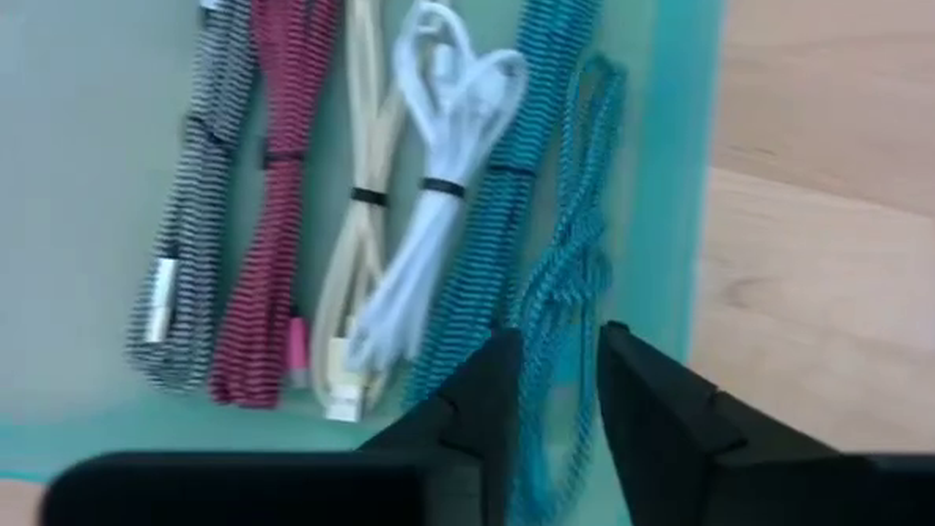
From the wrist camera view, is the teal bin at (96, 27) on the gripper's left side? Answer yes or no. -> yes
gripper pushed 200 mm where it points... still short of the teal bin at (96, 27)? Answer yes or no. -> no
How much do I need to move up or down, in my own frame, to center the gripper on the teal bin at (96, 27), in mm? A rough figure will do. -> up 71 mm
